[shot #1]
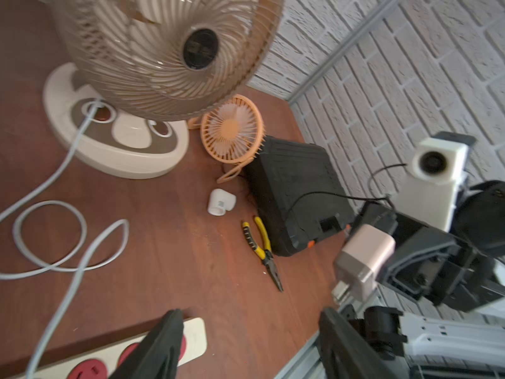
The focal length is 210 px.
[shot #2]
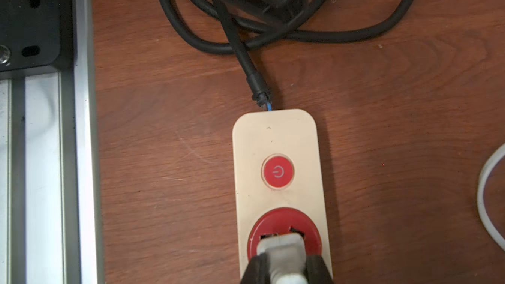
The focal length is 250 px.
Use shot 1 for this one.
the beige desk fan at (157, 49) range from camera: 212 mm
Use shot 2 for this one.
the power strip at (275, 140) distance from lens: 130 mm
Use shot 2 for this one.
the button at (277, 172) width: 16 mm
